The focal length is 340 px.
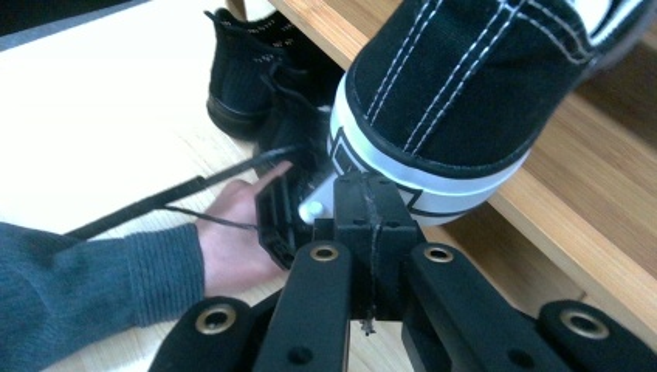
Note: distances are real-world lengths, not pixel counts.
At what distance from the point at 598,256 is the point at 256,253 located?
0.200m

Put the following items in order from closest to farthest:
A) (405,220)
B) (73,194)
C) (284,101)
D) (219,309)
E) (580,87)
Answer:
(219,309), (405,220), (580,87), (284,101), (73,194)

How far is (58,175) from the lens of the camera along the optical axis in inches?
13.30

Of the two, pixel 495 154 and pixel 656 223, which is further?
pixel 656 223

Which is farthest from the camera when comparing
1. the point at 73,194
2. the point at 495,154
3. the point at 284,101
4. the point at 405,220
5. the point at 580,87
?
the point at 73,194

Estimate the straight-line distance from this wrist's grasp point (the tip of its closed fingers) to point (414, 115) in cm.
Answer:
4.2

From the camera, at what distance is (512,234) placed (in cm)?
33.6

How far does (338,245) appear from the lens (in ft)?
0.255

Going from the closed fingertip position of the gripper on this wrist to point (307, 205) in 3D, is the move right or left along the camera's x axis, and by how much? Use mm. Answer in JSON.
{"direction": "left", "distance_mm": 18}

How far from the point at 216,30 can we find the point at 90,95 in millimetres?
216

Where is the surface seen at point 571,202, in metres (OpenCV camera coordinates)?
(0.107, 0.007, 0.147)

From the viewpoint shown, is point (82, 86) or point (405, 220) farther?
point (82, 86)

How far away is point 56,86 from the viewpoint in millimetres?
392

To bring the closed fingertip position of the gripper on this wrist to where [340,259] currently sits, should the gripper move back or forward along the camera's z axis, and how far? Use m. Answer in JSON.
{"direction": "back", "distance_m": 0.040}

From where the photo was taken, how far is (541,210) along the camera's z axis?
0.139m

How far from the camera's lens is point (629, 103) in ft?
0.593

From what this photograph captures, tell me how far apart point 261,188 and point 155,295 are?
100mm

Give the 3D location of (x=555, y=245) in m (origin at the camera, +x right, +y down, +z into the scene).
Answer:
(0.090, 0.024, 0.133)

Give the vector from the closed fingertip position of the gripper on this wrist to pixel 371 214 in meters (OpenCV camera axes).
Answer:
(0.002, 0.001, -0.025)

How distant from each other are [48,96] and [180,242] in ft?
0.966

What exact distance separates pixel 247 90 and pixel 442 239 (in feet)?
0.770

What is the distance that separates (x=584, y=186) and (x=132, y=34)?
0.513 meters

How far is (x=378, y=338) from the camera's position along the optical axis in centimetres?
28.7

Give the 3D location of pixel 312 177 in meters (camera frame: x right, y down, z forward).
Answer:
(-0.010, -0.005, 0.222)

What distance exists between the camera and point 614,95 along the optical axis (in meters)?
0.183

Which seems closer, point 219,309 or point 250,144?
point 219,309

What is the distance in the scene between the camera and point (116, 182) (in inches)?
13.34
